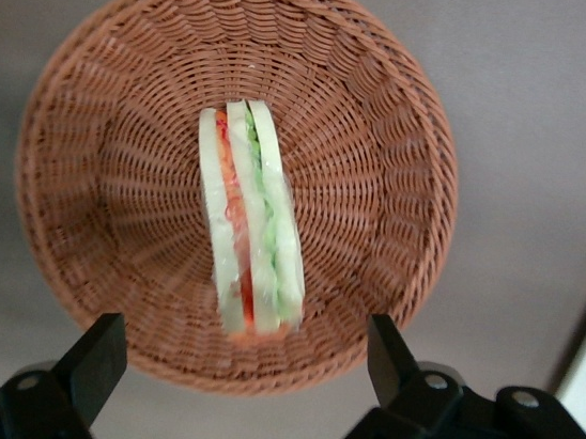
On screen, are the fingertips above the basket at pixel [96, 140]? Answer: no
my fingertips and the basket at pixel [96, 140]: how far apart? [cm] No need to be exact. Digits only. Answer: 21
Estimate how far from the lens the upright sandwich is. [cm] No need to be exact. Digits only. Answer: 24
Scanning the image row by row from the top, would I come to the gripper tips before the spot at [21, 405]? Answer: yes
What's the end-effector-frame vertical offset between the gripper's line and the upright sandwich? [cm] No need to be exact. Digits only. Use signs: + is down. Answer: -2
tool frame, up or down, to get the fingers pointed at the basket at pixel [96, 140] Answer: up
